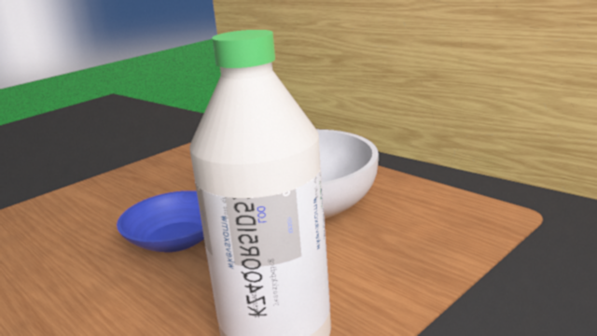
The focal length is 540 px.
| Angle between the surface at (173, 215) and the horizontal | 40° |
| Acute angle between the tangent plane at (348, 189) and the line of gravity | 7° |
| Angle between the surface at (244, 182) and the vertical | 0° |
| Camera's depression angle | 23° |
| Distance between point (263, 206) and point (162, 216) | 228mm |
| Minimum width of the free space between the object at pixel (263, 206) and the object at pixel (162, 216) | 70mm |
